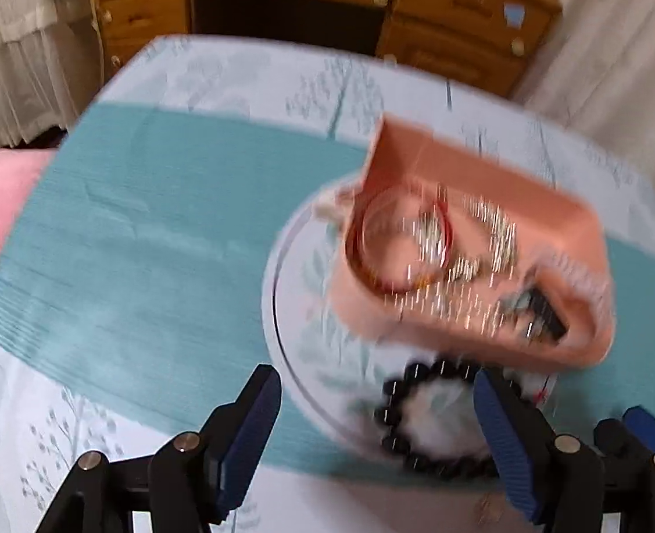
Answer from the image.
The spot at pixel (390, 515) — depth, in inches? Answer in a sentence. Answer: The distance from the camera to the spot at pixel (390, 515) is 6.0 in.
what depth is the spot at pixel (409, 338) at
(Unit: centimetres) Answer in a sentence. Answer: The range from the camera to the spot at pixel (409, 338) is 18.2 cm.
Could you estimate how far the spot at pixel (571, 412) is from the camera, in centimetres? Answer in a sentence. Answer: Measured from the camera, the spot at pixel (571, 412) is 18.4 cm away.
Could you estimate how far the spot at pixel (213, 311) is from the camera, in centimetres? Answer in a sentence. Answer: The z-distance from the camera to the spot at pixel (213, 311) is 19.7 cm.
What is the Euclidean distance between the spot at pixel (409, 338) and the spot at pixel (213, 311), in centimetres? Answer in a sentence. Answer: The distance of the spot at pixel (409, 338) from the spot at pixel (213, 311) is about 11.0 cm.
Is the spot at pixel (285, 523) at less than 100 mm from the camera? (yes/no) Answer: No.
